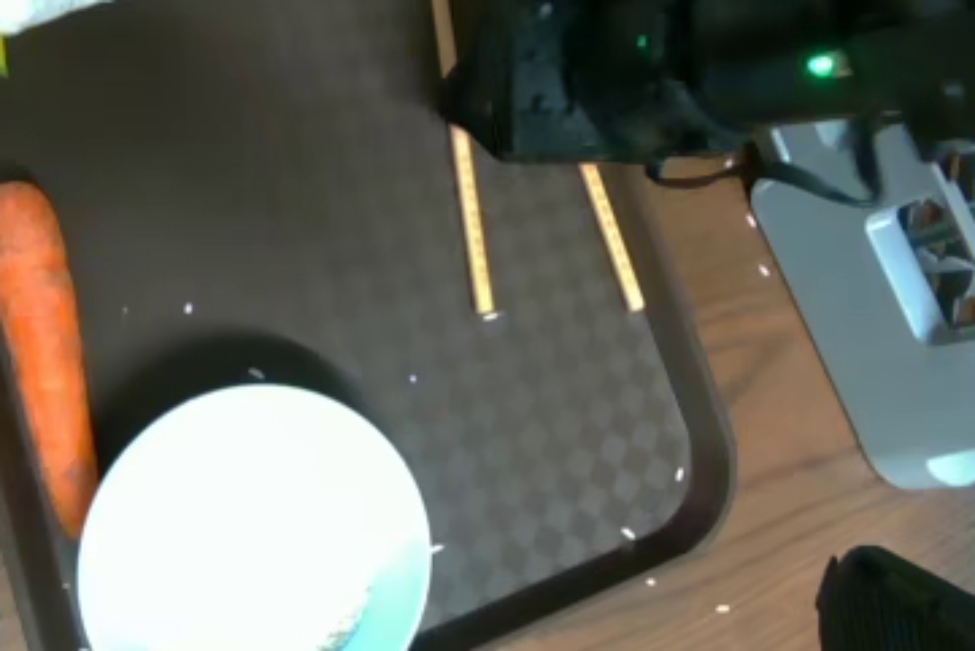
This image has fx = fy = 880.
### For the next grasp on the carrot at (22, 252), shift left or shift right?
left

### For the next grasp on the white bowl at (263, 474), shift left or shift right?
left

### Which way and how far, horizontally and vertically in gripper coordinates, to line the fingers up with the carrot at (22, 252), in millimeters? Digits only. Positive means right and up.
-141, -57

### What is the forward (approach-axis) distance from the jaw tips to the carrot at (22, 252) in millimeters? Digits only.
219

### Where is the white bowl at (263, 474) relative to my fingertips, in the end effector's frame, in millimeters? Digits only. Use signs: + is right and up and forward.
-55, -137, 194

